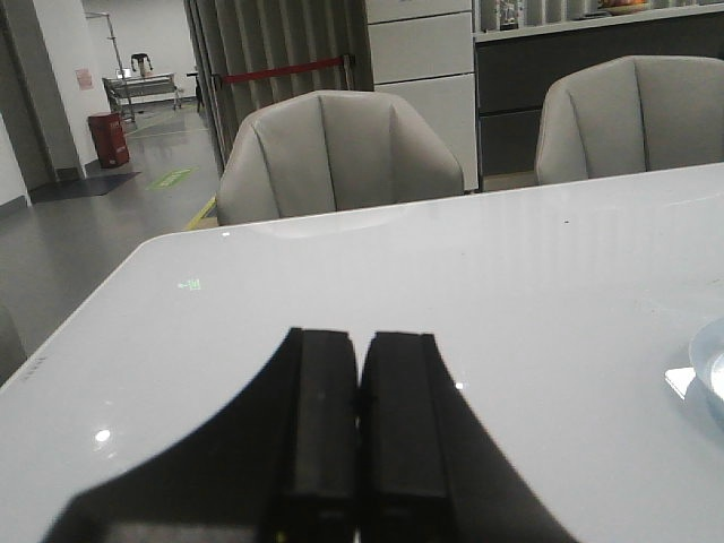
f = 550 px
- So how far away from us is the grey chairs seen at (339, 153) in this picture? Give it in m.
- Looks like 1.166 m.
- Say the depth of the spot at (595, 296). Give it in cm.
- Maybe 54.7 cm.
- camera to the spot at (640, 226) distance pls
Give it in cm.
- The spot at (640, 226) sits about 71.1 cm away.
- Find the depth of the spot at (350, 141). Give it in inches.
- 45.6 in or so.
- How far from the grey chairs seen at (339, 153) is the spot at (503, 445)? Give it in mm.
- Estimated: 873 mm.
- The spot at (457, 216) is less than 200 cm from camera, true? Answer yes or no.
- yes
